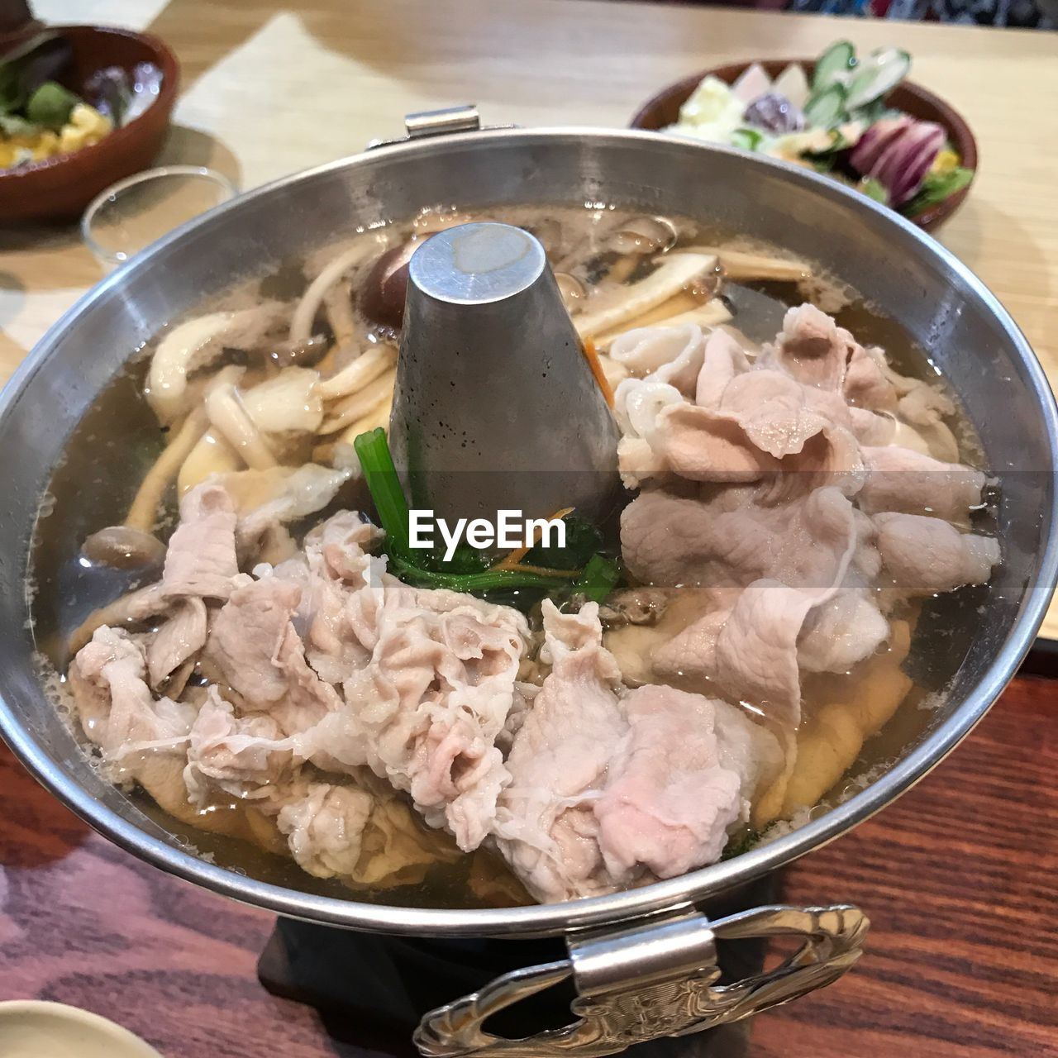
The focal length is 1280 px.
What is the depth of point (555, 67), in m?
0.583
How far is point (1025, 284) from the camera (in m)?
0.459
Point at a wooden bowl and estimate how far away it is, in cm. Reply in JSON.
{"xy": [898, 101], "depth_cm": 49.3}
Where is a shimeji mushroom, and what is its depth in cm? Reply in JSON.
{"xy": [648, 292], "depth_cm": 39.9}
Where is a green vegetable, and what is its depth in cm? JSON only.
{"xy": [467, 558], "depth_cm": 34.6}
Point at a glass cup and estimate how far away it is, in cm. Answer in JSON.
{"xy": [148, 210], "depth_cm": 49.8}
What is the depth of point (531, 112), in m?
0.562
